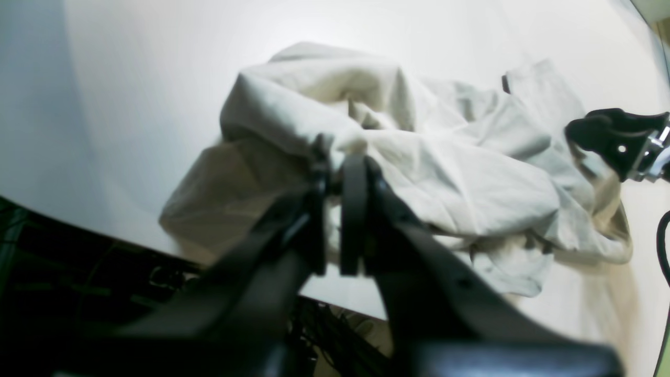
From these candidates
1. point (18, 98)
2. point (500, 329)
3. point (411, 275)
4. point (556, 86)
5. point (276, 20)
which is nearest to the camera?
point (500, 329)

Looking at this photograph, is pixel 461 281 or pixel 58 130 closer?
pixel 461 281

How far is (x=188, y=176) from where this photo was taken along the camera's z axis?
21.1 centimetres

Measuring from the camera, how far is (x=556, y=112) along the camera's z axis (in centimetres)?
38.4

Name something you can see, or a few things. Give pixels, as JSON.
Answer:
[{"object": "t-shirt", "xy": [445, 157]}]

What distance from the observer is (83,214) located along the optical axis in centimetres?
19.0

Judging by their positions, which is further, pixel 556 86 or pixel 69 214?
pixel 556 86

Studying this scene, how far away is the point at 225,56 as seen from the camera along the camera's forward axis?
237mm

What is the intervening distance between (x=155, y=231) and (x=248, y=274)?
0.179m

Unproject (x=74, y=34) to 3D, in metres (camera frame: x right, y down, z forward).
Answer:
(-0.190, -0.113, 0.199)

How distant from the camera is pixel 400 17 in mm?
310

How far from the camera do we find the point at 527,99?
14.47 inches

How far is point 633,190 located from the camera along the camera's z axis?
443mm

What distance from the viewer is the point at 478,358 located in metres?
0.040

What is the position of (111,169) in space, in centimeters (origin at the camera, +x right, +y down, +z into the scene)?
(-16.2, -1.5, 19.9)

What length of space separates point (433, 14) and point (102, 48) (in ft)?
1.063

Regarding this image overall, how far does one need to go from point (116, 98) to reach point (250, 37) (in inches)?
4.54

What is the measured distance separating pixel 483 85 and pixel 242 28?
277mm
